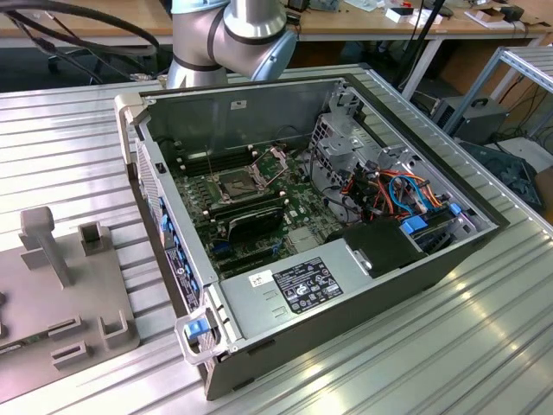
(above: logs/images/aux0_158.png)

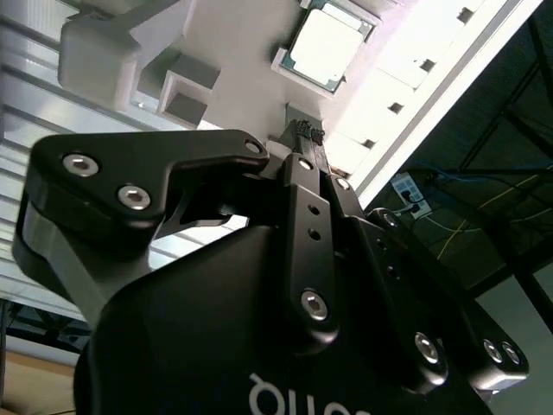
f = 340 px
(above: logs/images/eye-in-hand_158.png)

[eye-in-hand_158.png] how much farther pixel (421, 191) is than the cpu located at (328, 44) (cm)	111.0
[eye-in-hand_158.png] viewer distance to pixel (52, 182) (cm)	6.8
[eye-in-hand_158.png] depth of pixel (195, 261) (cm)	7.4
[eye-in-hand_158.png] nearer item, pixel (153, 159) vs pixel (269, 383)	pixel (269, 383)
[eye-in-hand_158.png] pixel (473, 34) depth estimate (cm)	25.4
